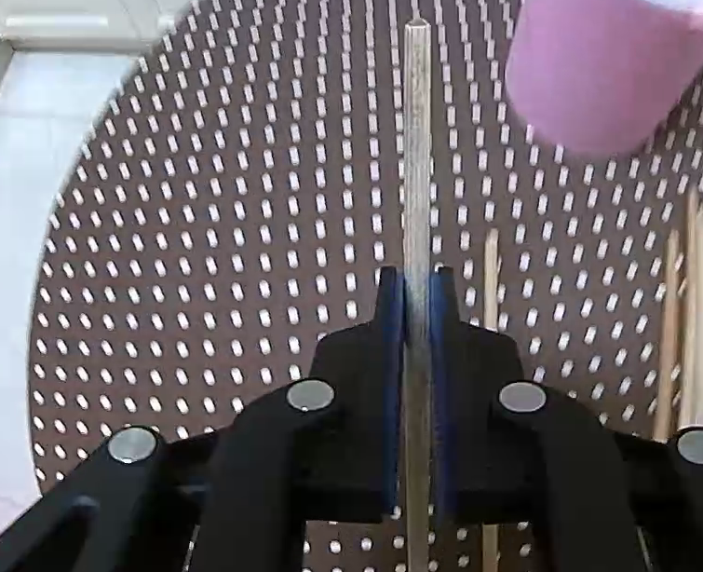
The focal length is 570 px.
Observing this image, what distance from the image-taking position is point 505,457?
74mm

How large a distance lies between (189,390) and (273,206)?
0.09m

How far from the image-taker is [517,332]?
0.736ft

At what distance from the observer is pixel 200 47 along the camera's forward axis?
0.881ft

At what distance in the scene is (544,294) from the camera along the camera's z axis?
22.7cm

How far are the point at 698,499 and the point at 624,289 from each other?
183mm

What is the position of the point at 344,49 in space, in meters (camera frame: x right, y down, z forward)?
(-0.004, -0.113, 0.261)

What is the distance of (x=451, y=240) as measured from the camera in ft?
0.77

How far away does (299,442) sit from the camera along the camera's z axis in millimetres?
77

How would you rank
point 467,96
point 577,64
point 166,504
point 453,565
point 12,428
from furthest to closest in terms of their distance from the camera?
point 12,428, point 467,96, point 453,565, point 577,64, point 166,504

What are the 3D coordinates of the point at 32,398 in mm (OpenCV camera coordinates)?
(-145, 59, 232)

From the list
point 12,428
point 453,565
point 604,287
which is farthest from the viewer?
point 12,428

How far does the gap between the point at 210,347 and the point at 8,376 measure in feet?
3.14

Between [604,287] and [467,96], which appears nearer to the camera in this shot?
[604,287]

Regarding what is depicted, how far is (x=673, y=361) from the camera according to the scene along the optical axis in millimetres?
213

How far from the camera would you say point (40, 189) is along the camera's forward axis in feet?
3.40

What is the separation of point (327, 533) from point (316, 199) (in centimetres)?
13.8

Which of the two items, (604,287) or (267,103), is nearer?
(604,287)

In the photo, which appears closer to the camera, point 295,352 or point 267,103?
point 295,352

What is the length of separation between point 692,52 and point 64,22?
1.17m

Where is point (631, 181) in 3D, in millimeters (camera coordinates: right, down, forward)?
(126, -43, 235)

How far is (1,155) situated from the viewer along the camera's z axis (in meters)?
1.06

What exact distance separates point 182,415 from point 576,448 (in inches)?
7.41
